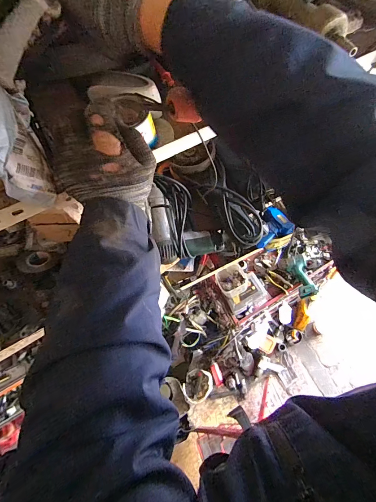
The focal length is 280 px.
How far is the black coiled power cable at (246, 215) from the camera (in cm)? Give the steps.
Opposite edges: (229, 188), (247, 250)
Physical span ≈ 13.2 cm
Span in pixels = √((247 - 229)² + (250 - 188)²) = 65 px
Distance from the camera = focal length · physical span / span in pixels = 280 · 13.2 / 65 = 56.9 cm
